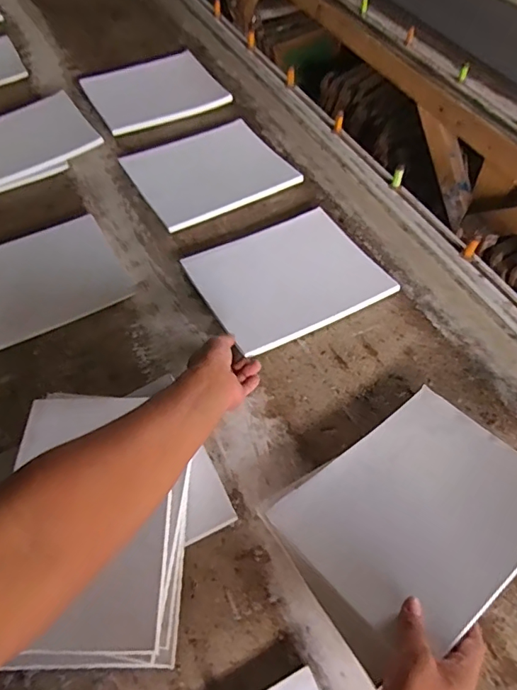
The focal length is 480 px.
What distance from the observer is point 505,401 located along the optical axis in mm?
645

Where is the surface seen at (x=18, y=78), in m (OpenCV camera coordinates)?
(-0.534, -0.590, 1.059)

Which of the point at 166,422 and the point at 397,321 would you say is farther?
the point at 397,321

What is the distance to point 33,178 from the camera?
0.891 m

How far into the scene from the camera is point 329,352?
69.8 cm

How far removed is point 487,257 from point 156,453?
1153 millimetres

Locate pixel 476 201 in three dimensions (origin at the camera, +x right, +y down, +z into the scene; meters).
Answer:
(0.545, -0.357, 1.190)

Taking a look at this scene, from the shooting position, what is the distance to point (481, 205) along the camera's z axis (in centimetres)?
117.7

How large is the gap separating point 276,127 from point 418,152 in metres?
0.661

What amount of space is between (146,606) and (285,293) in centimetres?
45.8

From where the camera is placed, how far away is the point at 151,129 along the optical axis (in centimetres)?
99.9

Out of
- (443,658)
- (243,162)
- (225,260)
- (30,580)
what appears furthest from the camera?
(243,162)

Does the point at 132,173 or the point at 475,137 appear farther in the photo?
the point at 475,137

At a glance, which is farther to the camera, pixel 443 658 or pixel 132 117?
pixel 132 117

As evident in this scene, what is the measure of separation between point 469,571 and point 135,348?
505mm

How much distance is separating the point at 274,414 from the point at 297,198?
42.5cm

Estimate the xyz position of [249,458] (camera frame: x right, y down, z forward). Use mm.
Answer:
(-11, 147, 616)

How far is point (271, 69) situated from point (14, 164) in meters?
0.559

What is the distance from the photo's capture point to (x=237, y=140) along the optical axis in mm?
912

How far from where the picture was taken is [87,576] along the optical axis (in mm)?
353

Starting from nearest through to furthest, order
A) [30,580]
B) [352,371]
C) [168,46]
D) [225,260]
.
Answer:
[30,580]
[352,371]
[225,260]
[168,46]

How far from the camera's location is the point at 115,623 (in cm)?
46.5

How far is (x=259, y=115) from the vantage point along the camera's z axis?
1006 millimetres
